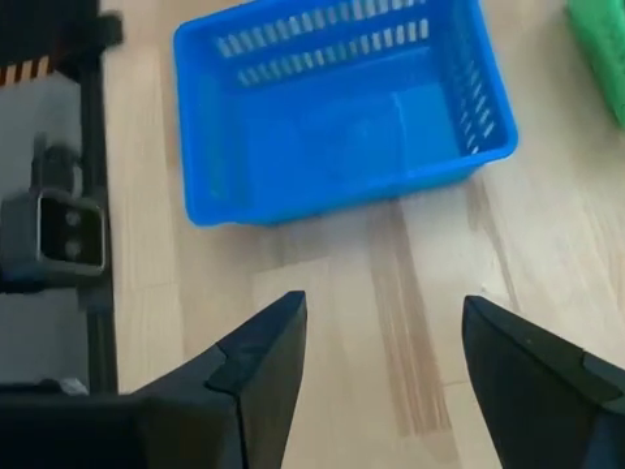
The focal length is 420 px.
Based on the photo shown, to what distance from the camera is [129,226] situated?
0.28m

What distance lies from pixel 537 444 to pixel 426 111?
0.20 metres

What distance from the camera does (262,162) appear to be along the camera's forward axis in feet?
0.85

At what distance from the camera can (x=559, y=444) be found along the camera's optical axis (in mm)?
63

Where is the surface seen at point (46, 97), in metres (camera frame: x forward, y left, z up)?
(0.319, 0.191, 0.099)

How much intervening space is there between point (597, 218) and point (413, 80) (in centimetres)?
12.7

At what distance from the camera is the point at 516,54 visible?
0.24 meters

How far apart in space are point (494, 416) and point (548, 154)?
18.2 cm

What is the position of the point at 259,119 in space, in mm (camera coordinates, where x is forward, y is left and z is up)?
(266, 32, 72)

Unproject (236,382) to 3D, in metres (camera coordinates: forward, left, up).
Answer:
(0.062, 0.011, -0.021)

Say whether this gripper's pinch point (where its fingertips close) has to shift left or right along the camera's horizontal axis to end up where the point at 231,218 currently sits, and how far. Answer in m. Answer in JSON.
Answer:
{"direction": "left", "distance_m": 0.057}

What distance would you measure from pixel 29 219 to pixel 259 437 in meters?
0.22

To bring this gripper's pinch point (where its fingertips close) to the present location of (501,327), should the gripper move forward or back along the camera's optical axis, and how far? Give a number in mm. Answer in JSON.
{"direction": "back", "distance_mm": 26}

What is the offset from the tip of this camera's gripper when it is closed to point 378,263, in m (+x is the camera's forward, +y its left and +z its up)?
(0.123, -0.017, 0.003)

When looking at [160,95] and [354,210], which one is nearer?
[354,210]

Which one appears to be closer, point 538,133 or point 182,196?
point 538,133

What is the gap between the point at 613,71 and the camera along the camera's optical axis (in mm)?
193

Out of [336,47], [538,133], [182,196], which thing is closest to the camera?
[538,133]

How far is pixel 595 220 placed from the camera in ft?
0.68

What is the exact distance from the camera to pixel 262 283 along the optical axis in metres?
0.25

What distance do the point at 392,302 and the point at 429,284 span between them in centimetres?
2.2

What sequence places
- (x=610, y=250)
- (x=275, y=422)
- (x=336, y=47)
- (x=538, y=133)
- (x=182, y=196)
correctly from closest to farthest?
(x=275, y=422) < (x=610, y=250) < (x=538, y=133) < (x=336, y=47) < (x=182, y=196)

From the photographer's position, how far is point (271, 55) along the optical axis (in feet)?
0.81

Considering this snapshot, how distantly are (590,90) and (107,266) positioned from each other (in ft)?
0.99

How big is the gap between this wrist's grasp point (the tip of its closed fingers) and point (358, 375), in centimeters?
12.6

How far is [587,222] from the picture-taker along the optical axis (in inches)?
8.14
